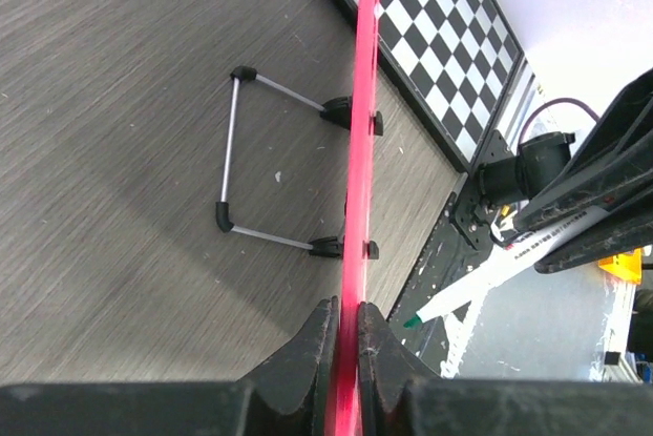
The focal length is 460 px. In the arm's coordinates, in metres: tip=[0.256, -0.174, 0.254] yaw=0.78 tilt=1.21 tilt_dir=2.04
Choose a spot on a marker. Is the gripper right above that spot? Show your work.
Marker: at (511, 257)
Spot straight below the gripper: (140, 335)
Gap right in the image: about 0.049 m
Gap up in the image: about 0.019 m
Image right, in the arm's axes = (cos(yaw), sin(yaw)) = (cos(0.78), sin(0.78)) = (0.711, 0.703)
Image up, in the arm's axes = (-sin(yaw), cos(yaw)) = (-0.703, 0.711)
Move = gap right * image right + gap up * image up = 0.049 * (0.711, 0.703) + 0.019 * (-0.703, 0.711) = (0.021, 0.048) m
New position = tip + move = (0.256, -0.174) + (0.021, 0.048) = (0.277, -0.126) m
Distance to move = sqrt(0.021^2 + 0.048^2) = 0.052 m
Lined up (within 0.02 m)? 0.052 >= 0.02, so no
